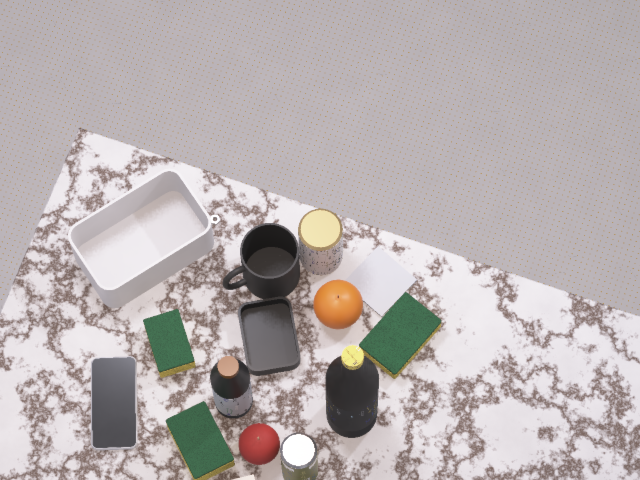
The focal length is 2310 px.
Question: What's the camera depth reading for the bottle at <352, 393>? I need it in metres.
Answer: 3.22 meters.

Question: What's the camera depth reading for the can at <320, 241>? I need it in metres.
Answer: 3.39 meters.

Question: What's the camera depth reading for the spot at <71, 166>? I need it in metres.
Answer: 3.56 meters.

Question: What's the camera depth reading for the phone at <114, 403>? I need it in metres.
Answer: 3.42 meters.

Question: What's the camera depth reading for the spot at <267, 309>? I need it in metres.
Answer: 3.48 meters.

